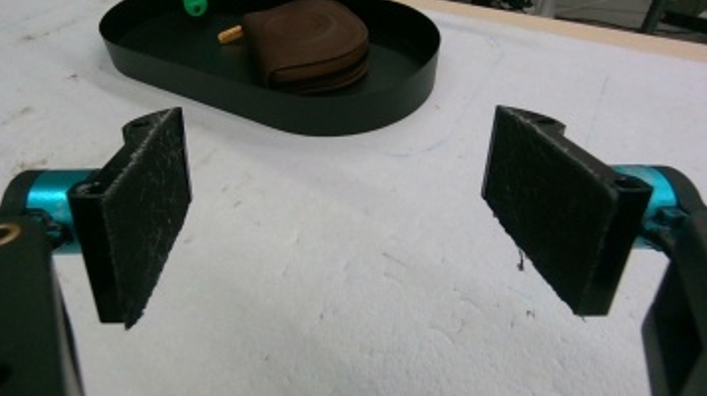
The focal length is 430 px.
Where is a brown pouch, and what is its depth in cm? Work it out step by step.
Position in the image: (303, 34)
Edge pixels: (256, 59), (366, 32)
Size in the image = sqrt((366 - 256)**2 + (59 - 32)**2) = 113 px
Real size ~ 8.1 cm
Distance = focal length * real size / size in the image = 430 * 8.1 / 113 = 30.8 cm
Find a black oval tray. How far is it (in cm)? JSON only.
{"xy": [141, 34], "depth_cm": 40.5}
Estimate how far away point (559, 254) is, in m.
0.084
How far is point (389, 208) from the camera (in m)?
0.222
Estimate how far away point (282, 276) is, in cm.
19.7
